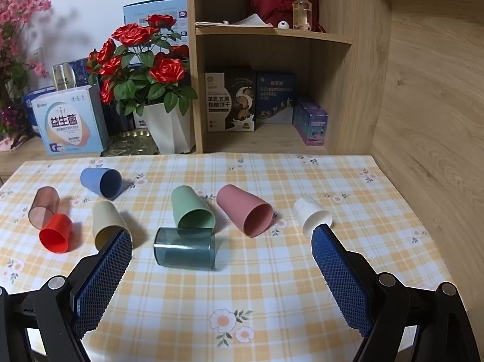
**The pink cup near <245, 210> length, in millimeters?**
119 mm.

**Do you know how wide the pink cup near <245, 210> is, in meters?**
Maybe 0.063 m.

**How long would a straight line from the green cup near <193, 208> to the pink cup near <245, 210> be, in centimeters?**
Somewhere around 9.0 cm.

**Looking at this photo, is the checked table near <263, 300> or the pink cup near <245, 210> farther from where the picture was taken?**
The pink cup, by depth.

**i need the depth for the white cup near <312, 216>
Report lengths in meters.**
It's roughly 0.432 m from the lens.

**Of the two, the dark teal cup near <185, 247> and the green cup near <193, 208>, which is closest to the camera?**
I'd say the dark teal cup.

